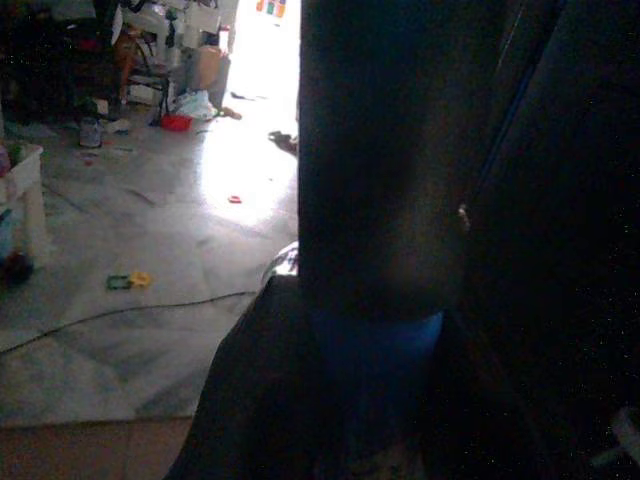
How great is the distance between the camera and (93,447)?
0.852 meters

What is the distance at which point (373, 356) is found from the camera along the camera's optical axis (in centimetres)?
6.5

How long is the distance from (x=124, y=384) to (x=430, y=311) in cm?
111.5

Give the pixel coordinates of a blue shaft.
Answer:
(375,365)

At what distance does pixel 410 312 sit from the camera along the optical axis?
0.062 m

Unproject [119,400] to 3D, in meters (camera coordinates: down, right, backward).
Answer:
(0.393, -0.471, -0.955)

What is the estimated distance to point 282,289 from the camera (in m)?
0.072

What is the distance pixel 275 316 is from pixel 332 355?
11 mm

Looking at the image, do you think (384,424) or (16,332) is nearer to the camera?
(384,424)

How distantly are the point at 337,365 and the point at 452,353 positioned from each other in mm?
19

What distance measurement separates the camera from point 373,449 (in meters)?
0.071

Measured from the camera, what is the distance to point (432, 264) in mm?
60

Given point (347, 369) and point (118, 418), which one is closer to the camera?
point (347, 369)

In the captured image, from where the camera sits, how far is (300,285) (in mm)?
68

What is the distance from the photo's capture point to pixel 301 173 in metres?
0.063

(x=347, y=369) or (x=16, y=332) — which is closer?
(x=347, y=369)

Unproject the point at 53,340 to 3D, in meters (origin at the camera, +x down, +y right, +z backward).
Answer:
(0.277, -0.690, -1.052)
